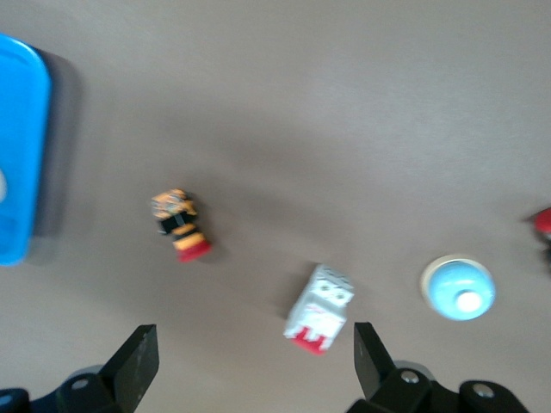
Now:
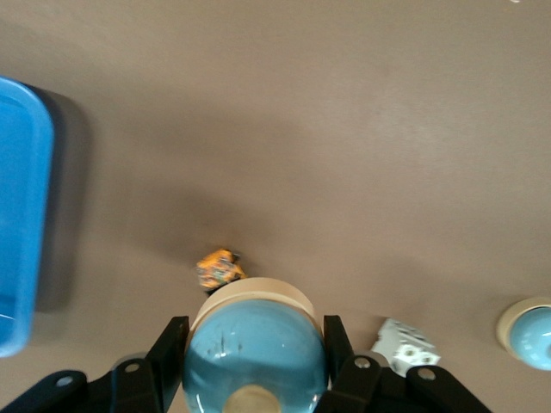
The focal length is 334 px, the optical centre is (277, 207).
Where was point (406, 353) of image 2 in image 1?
[322, 288]
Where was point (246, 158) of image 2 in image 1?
[199, 112]
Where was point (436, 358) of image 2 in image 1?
[350, 295]
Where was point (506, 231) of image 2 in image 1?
[427, 187]
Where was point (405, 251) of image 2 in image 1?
[334, 201]
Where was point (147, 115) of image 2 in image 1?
[122, 74]
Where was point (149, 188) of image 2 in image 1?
[122, 135]
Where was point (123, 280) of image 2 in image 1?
[101, 213]
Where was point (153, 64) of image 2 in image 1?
[127, 32]
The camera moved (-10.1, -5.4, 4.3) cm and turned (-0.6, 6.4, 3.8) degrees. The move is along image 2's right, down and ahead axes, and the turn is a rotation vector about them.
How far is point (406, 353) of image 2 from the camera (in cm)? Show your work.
Same point in image 1: (322, 288)
Lens distortion: small
Corrected for the turn = (322, 288) rotated by (0.6, -6.4, -3.8) degrees = (289, 282)
Parallax in x = 289 - 406 = -117 px
Pixels from centre = 289 - 277 = 12 px
Depth = (focal length * move right - pixels from centre * move ahead) / parallax = (334 * (-10.1) - 12 * 4.3) / (-117) = (-3373.4 - 51.6) / (-117) = -3425 / (-117) = 29.3 cm
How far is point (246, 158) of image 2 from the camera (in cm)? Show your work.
Same point in image 1: (199, 112)
Lens distortion: small
Corrected for the turn = (199, 112) rotated by (0.6, -6.4, -3.8) degrees = (152, 112)
Parallax in x = 152 - 246 = -94 px
Pixels from centre = 152 - 277 = -125 px
Depth = (focal length * move right - pixels from centre * move ahead) / parallax = (334 * (-10.1) - (-125) * 4.3) / (-94) = (-3373.4 - (-537.5)) / (-94) = -2835.9 / (-94) = 30.2 cm
